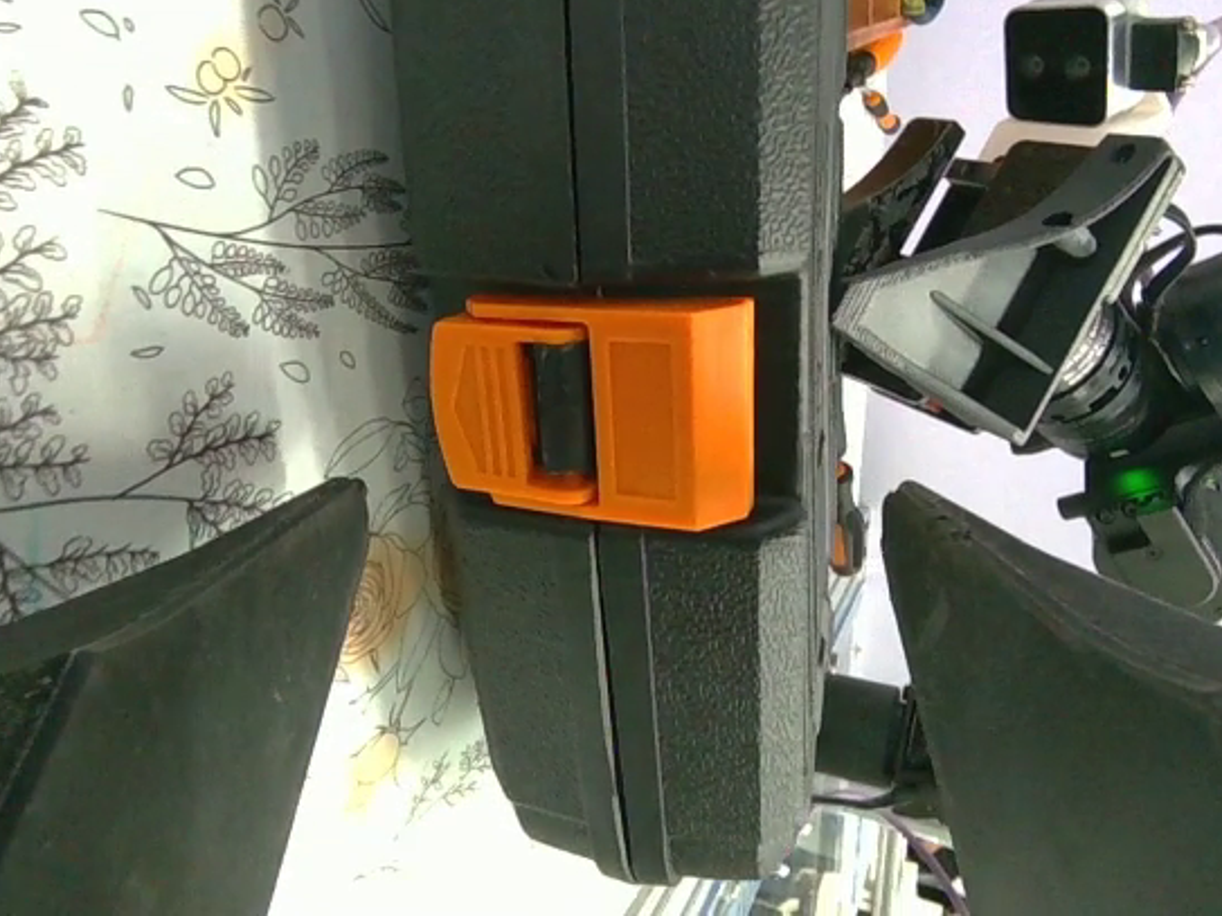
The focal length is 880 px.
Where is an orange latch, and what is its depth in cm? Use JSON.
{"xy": [674, 363], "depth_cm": 13.3}
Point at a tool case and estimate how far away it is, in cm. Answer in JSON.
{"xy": [620, 10], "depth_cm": 12.4}
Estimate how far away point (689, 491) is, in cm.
13.9
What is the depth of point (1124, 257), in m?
0.259
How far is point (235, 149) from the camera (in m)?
0.136
